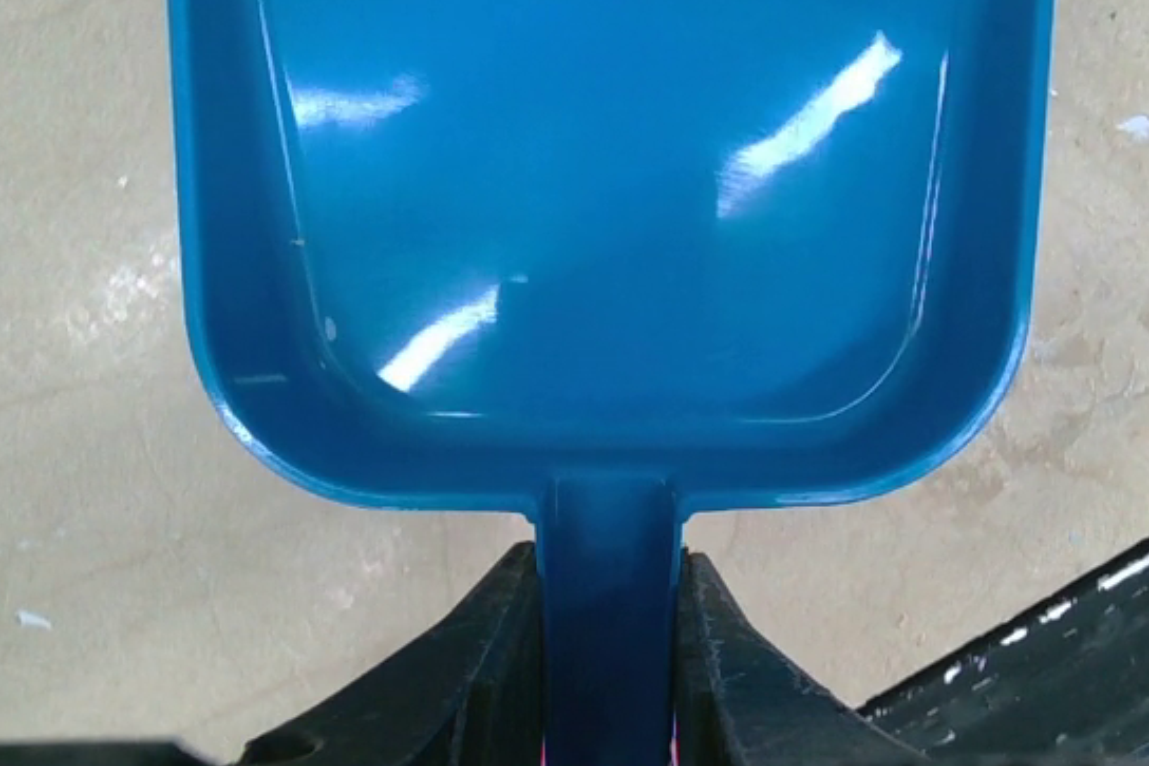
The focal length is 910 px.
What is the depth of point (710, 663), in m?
0.09
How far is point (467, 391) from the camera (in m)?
0.14
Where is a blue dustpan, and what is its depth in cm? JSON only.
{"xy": [611, 146], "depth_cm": 13.6}
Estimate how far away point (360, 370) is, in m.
0.14
